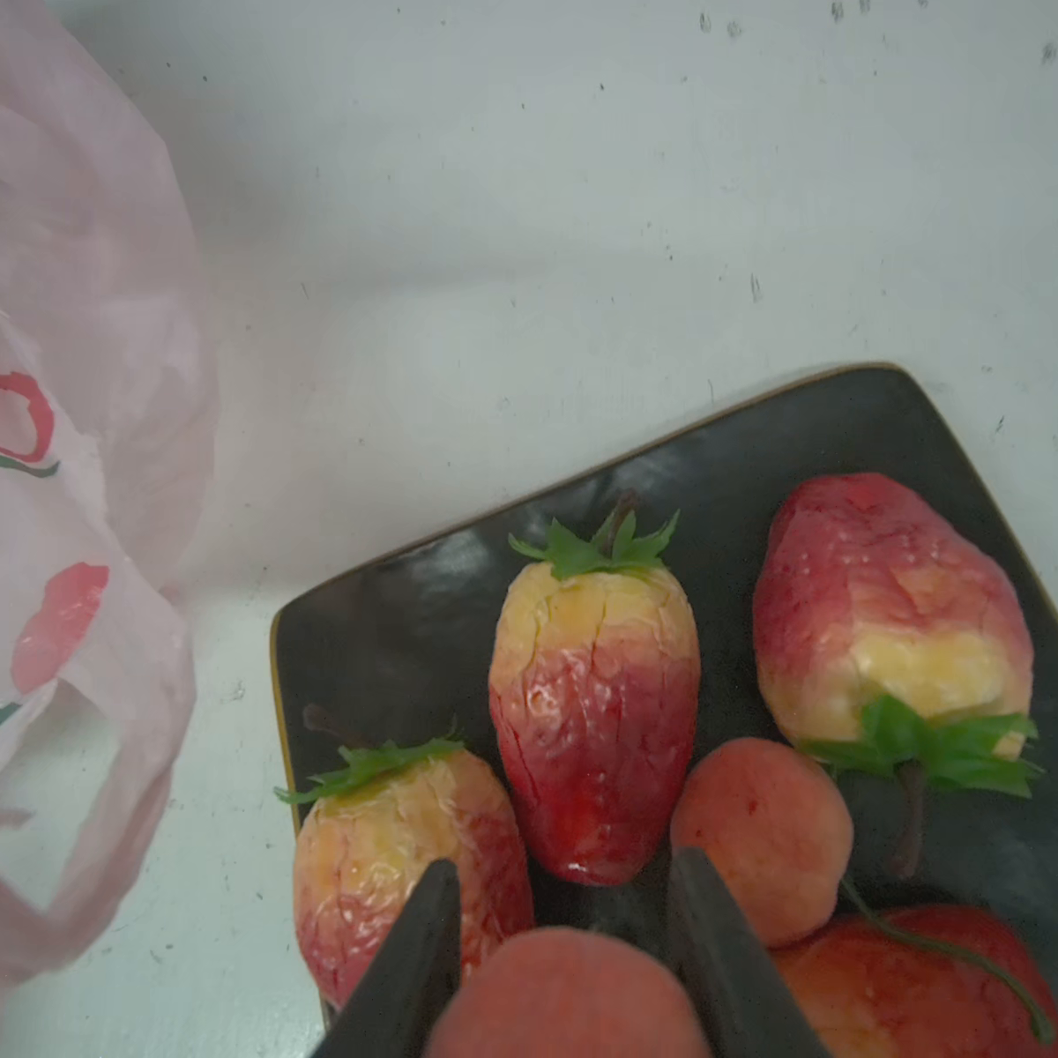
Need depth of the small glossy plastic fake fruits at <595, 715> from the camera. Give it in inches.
5.1 in

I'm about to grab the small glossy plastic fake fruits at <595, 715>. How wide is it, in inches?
1.9 in

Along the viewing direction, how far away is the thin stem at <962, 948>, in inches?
4.7 in

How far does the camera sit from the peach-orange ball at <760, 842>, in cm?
12.6 cm

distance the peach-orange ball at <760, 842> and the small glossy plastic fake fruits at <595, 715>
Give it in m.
0.042 m

